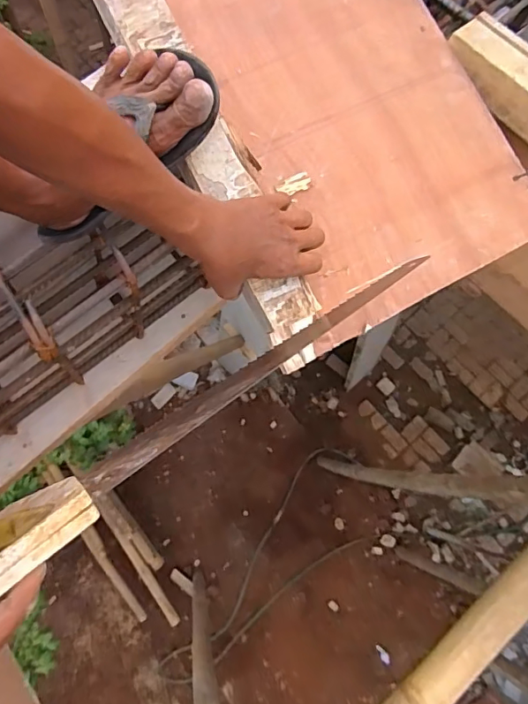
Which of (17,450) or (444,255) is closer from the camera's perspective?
(444,255)

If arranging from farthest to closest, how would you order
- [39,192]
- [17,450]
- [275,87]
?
[17,450] → [275,87] → [39,192]

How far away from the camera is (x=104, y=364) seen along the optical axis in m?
0.704

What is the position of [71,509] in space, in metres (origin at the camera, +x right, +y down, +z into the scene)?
(-0.123, 0.093, 0.319)

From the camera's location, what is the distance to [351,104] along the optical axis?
0.520 m

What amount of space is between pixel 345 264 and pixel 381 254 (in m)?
0.040

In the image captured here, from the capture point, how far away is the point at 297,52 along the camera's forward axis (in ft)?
1.664

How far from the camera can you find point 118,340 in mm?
682

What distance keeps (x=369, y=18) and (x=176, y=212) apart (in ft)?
1.268

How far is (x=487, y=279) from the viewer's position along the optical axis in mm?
827

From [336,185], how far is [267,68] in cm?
15.0

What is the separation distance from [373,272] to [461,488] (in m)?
1.532

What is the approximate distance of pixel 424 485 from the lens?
2.134 meters

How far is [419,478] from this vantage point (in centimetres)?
217.3

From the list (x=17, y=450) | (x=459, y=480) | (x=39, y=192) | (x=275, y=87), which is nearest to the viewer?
(x=39, y=192)

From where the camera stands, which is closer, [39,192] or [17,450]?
[39,192]

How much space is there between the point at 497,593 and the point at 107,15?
1.057 metres

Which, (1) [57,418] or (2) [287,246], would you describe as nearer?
(2) [287,246]

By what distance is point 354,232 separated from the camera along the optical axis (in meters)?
0.527

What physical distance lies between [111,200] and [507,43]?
51.5cm

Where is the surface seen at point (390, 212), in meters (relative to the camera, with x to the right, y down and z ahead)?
(0.130, -0.154, 0.533)

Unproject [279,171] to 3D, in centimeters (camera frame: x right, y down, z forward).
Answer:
(1.5, -19.3, 50.5)

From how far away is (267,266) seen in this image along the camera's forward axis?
0.428 meters
